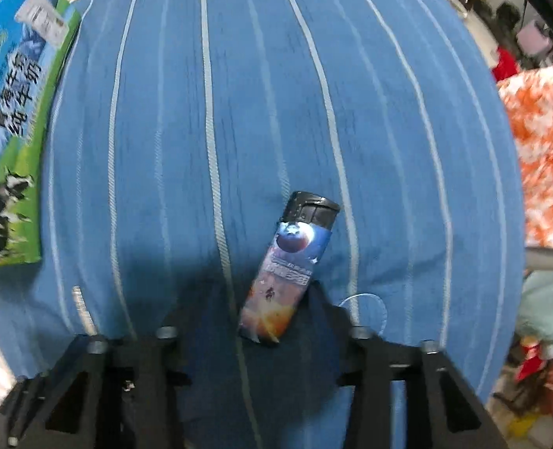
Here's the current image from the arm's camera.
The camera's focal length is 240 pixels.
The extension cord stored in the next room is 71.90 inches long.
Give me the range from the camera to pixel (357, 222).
12.4 cm
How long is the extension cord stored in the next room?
The extension cord is 71.90 inches long.
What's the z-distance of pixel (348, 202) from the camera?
12.3 cm
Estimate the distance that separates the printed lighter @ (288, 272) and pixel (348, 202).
4.9 cm
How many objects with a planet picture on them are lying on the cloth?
One.
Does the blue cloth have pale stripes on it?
Yes, it does.
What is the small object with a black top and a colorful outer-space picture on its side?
A lighter.
